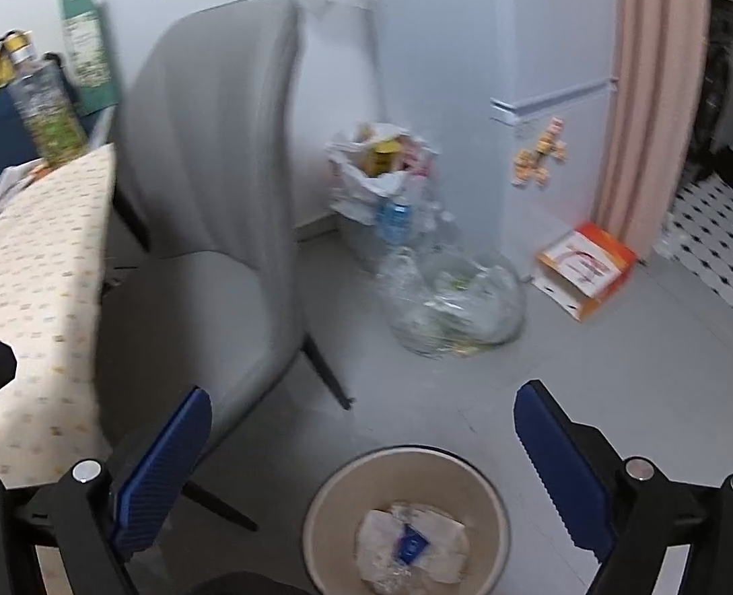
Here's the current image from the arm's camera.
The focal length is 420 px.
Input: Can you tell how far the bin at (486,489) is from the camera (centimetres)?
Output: 44.0
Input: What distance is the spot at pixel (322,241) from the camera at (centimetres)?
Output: 144.2
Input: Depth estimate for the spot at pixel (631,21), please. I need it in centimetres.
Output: 69.2
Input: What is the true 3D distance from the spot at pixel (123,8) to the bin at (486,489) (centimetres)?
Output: 120.2
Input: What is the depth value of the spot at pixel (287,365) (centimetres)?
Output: 64.3
